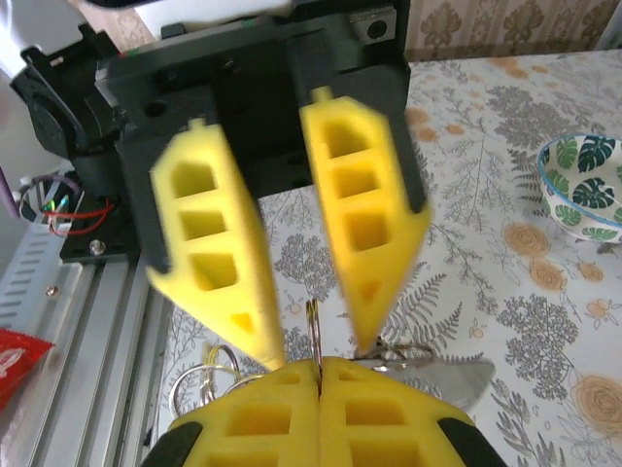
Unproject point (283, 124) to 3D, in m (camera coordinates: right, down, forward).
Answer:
(-0.010, -0.037, 0.129)

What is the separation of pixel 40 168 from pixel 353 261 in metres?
0.488

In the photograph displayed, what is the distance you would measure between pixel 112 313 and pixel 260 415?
0.288m

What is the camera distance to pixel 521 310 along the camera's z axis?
12.00 inches

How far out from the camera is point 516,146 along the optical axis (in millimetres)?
443

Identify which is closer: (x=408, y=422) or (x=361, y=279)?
(x=408, y=422)

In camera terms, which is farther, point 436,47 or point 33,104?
point 436,47

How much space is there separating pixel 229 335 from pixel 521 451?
9.56 inches

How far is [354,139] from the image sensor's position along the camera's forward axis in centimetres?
10.4

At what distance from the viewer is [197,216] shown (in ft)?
0.317

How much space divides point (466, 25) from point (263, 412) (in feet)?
2.378

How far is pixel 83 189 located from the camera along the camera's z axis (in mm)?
418

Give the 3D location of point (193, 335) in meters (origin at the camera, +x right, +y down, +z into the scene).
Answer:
(-0.094, 0.080, 0.297)

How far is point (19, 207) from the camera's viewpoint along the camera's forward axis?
0.383 m

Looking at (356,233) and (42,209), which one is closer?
(356,233)

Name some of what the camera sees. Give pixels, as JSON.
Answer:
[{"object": "keyring", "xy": [314, 325]}]

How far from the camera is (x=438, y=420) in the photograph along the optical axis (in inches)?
2.45

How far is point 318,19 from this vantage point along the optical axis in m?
0.107
